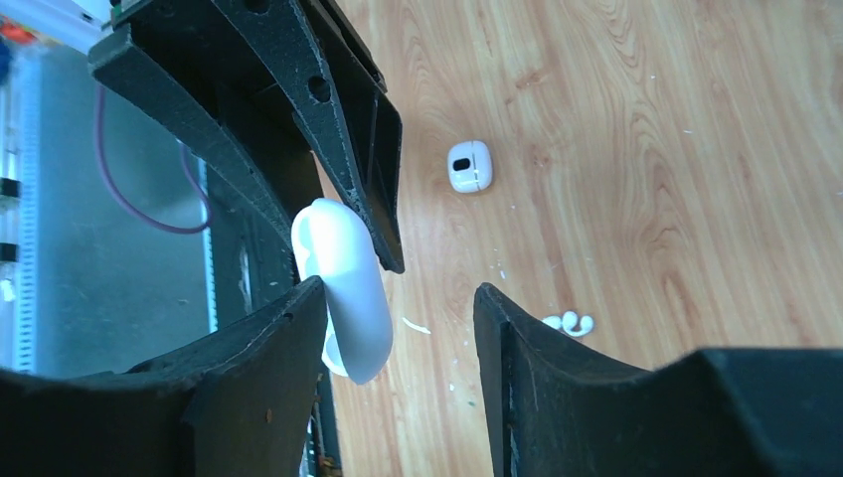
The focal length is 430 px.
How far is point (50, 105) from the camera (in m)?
0.72
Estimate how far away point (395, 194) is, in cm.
19.5
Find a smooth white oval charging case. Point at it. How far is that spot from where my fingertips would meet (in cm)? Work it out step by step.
Where the fingertips would meet: at (400, 287), depth ~ 14.9 cm
Smooth white oval charging case: at (332, 240), depth ~ 15.7 cm
Forward = object depth - fingertip depth = 15.7 - 14.9 = 0.8 cm
Right of the fingertips ~ -2.5 cm
Down from the fingertips ~ -1.6 cm
Total distance = sqrt(forward**2 + right**2 + down**2) = sqrt(0.8**2 + (-2.5)**2 + (-1.6)**2) = 3.1 cm
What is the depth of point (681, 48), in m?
0.41
